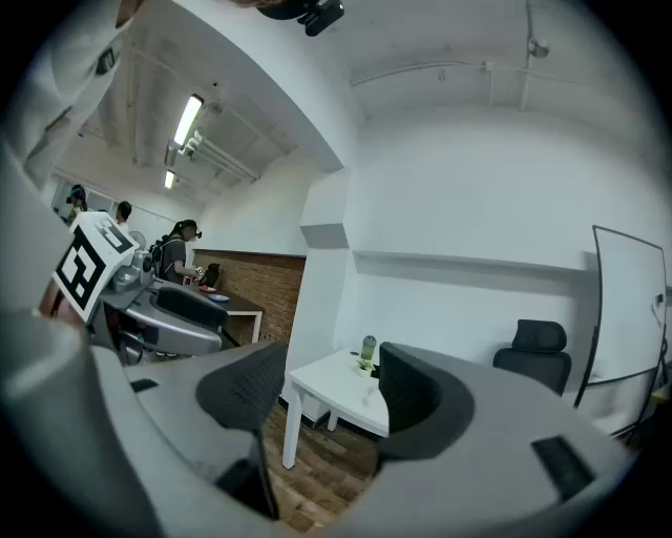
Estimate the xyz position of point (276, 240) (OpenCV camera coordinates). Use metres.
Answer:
(-0.678, -0.289, 1.729)

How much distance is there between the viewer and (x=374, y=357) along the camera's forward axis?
3.155 feet

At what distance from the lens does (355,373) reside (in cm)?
71.8

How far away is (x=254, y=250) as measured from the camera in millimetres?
1927

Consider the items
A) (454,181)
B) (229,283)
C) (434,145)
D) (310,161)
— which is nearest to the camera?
(454,181)

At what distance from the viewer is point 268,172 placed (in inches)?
92.22

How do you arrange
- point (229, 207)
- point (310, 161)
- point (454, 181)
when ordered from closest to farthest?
point (454, 181), point (310, 161), point (229, 207)

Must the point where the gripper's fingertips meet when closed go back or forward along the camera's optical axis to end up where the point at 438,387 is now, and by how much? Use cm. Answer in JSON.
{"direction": "back", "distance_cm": 6.3}

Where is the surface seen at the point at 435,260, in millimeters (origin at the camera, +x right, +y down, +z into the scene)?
(679, -37, 987)

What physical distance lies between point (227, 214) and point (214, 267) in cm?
115.0

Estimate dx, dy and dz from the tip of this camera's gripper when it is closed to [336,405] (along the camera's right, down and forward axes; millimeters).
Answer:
(8, 461, 366)

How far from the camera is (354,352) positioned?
1.01 metres

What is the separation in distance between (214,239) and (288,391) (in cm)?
336.7

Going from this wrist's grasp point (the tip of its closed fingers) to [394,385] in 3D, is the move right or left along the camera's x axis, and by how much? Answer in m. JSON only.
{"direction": "right", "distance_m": 0.038}

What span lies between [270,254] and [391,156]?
5.550ft

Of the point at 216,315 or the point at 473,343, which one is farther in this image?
the point at 473,343

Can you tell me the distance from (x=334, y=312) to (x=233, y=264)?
2266 millimetres

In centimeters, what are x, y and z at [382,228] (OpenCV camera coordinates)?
(32.5, -25.9, 107.2)

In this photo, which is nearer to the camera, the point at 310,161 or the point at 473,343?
the point at 473,343

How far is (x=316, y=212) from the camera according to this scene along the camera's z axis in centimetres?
118.3

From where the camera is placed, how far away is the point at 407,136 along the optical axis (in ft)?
3.70

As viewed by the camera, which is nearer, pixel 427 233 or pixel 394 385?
pixel 394 385

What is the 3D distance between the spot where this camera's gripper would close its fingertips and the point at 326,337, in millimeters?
1077

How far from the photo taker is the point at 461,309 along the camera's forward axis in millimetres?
838

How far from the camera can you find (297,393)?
646 millimetres

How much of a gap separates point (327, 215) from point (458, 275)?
0.99m

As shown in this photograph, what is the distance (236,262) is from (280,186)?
1.44 metres
